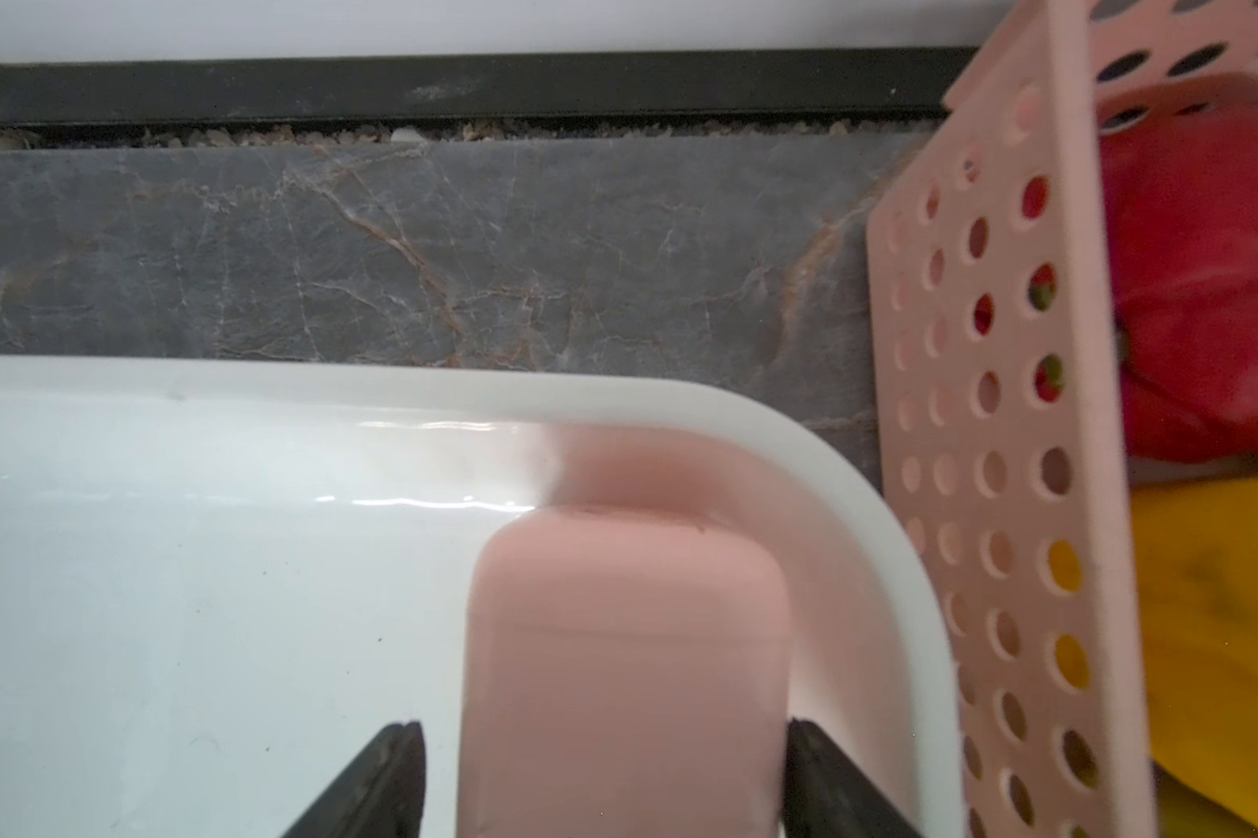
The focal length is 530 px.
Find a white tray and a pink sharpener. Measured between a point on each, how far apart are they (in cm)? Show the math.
White tray: at (269, 378), depth: about 9.4 cm
Pink sharpener: at (619, 699), depth: about 8.0 cm
Gap in the image plane: about 7.8 cm
Depth gap = 9.4 - 8.0 = 1.4 cm
Straight-line distance = sqrt(gap in the image plane^2 + depth gap^2) = sqrt(7.8^2 + 1.4^2) = 7.9 cm
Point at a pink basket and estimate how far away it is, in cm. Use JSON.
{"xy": [1005, 484], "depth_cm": 10.4}
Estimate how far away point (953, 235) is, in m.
0.115
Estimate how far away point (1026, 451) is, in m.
0.095
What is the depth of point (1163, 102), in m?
0.117
